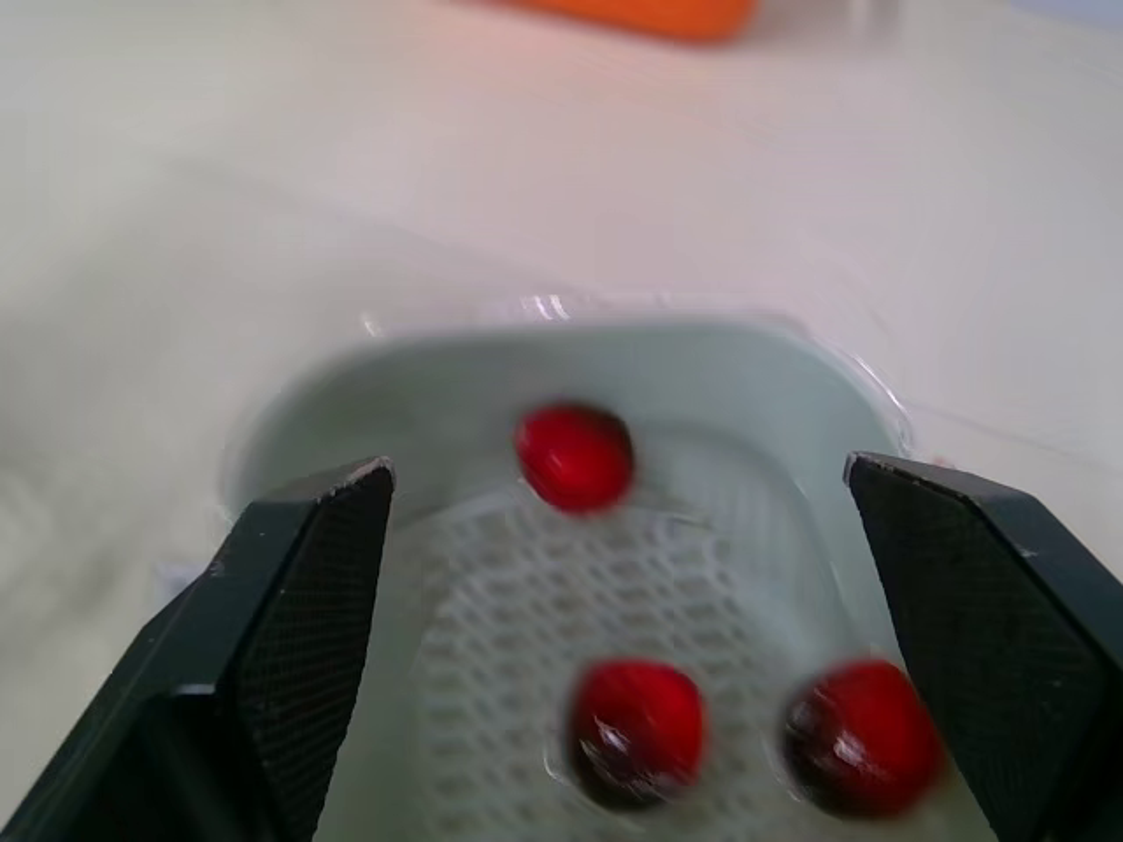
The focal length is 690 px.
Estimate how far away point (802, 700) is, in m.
0.15
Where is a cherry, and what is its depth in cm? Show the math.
Pixel: (637, 714)
Endpoints: (567, 734), (706, 734)
Apparent span = 706 - 567 = 139 px
True span ~ 2.8 cm
Depth = focal length * true span / apparent span = 690 * 2.8 / 139 = 13.9 cm
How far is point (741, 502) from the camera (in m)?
0.19
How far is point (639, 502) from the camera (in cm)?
19.0
